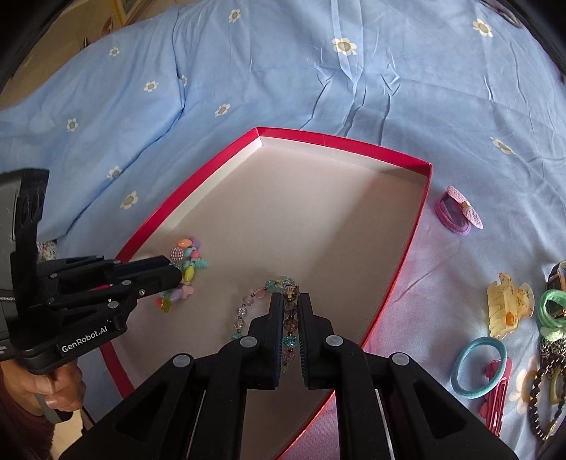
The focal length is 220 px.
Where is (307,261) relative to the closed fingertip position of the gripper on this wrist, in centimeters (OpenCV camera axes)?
(1.3, -2.3, 2.6)

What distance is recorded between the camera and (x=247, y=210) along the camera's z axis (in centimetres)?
20.1

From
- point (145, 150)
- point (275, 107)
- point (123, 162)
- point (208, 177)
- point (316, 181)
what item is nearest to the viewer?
point (316, 181)

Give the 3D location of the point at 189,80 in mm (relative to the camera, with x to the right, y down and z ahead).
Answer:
(-323, -531, 512)

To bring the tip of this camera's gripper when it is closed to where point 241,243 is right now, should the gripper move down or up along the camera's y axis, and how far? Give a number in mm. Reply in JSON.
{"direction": "up", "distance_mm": 36}

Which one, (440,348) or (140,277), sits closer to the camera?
(440,348)

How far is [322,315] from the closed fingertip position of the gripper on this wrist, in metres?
0.02

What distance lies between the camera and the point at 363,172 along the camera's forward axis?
0.648ft

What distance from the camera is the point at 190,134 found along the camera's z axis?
43.7 cm

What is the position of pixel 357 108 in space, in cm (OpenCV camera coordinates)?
(12.1, -23.2, 30.9)

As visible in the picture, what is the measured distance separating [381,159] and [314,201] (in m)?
0.08

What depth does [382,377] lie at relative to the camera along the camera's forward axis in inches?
2.43

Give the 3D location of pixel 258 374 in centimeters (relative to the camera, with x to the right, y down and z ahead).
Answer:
(-1.0, 4.5, 6.4)

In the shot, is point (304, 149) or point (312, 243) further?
point (304, 149)

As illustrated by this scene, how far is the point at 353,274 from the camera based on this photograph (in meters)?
0.14

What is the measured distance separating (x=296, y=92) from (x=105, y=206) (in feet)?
1.61

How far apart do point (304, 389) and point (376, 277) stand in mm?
84

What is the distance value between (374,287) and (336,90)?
0.37 meters

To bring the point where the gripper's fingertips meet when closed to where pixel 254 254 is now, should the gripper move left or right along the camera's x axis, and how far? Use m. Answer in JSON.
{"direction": "left", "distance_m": 0.027}

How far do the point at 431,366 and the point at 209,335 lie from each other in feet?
0.48

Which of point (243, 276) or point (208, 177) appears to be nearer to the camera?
point (243, 276)

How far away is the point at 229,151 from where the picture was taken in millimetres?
236

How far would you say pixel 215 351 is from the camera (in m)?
0.13

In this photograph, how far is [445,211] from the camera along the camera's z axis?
0.499ft

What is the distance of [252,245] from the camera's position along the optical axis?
176mm

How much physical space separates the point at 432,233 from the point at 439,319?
7.3 cm

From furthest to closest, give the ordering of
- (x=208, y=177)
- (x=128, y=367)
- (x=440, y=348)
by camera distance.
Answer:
(x=208, y=177) > (x=128, y=367) > (x=440, y=348)
